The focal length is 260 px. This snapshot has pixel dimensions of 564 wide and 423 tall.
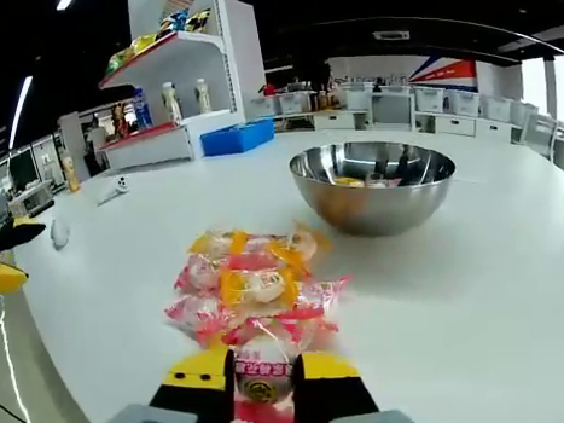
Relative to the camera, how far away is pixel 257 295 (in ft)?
0.689

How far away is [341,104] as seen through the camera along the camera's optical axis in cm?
234.8

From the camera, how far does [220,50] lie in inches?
38.40

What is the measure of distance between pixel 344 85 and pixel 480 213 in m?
2.173

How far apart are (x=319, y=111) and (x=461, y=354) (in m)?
2.520

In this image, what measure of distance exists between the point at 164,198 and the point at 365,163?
0.452 metres

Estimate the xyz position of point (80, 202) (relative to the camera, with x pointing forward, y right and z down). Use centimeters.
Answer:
(76.0, -77.7, -5.0)

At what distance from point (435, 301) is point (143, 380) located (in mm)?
258

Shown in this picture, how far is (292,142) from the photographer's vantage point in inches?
38.00

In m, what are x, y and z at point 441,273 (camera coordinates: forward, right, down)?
(0.218, 0.164, 0.060)

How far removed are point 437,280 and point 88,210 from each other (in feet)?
2.775

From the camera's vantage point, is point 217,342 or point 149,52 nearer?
point 217,342

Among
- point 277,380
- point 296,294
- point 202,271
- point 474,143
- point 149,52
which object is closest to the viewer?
point 277,380

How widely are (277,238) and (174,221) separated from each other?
23.6 cm

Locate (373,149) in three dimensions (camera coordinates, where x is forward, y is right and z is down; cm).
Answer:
(35.2, 13.5, -9.3)

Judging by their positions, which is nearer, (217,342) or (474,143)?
(217,342)

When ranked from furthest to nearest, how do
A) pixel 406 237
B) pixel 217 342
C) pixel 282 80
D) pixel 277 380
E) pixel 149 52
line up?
pixel 282 80
pixel 149 52
pixel 406 237
pixel 217 342
pixel 277 380

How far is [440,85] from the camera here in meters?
5.196

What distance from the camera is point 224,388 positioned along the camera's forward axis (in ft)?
0.214

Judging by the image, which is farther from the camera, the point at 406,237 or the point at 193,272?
the point at 406,237

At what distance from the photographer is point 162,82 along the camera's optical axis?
3.701 feet

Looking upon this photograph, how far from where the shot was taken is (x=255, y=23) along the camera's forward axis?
296.7cm

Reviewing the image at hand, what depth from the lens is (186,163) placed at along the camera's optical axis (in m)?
0.914
